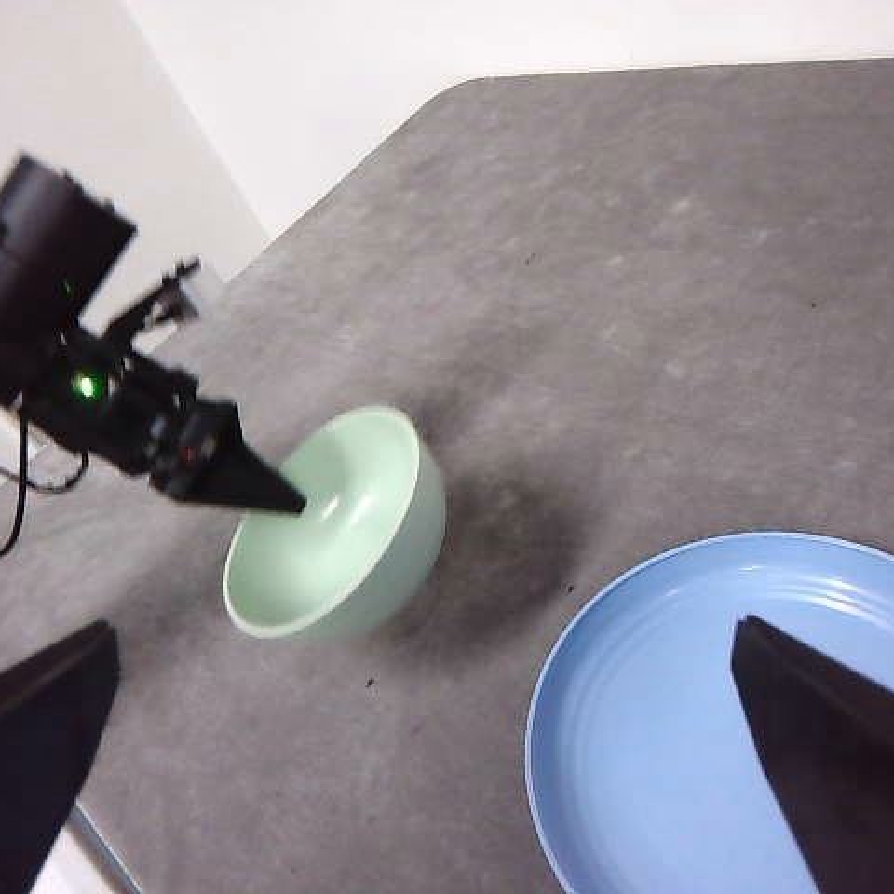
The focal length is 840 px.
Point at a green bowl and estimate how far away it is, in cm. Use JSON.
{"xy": [325, 572], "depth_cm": 48.6}
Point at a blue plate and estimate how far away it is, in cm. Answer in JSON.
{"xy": [652, 799], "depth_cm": 36.1}
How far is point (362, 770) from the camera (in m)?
0.431
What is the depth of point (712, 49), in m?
0.771
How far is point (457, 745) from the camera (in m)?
0.418
